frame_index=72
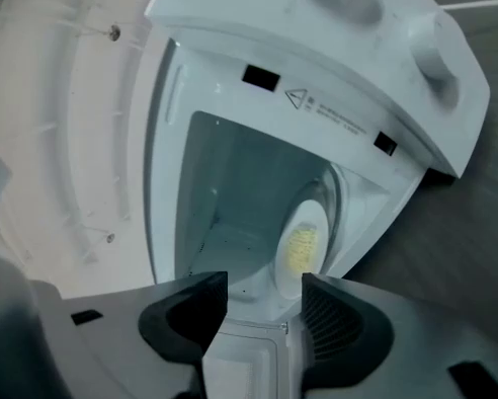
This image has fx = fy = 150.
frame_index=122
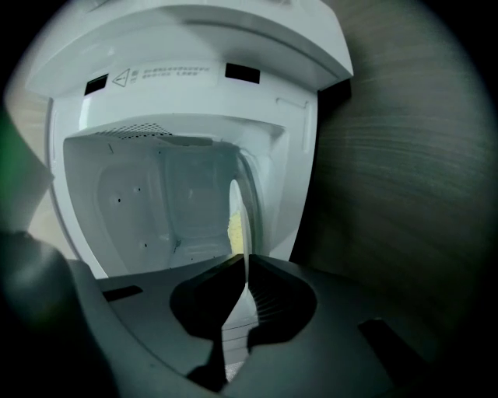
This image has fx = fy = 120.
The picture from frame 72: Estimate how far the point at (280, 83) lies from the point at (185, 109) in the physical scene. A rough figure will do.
7 centimeters.
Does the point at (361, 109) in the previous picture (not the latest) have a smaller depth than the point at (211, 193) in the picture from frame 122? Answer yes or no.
Yes.
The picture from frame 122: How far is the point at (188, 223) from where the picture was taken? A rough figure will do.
35 centimeters.
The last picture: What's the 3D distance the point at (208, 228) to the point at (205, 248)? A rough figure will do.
7 centimeters.
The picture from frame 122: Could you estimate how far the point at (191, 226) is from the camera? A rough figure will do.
35 centimeters.
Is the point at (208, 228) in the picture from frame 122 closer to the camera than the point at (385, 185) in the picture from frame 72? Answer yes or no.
No.
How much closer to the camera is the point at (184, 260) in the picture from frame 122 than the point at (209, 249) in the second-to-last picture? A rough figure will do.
9 centimeters.
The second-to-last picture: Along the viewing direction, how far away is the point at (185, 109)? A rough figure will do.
9 centimeters.
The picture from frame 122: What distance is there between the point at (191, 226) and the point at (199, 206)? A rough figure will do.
8 centimeters.
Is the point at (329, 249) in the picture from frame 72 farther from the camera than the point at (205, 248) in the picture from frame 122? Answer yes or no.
No.
